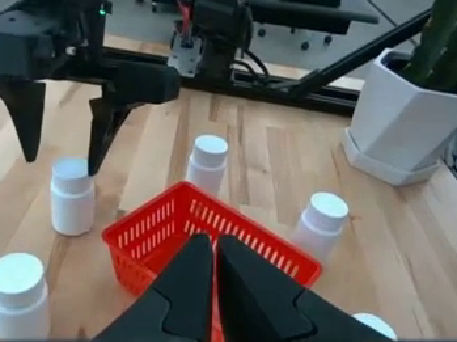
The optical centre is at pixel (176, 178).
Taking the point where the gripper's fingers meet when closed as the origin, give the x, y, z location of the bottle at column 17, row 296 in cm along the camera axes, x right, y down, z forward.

(-11.4, 5.8, 16.6)

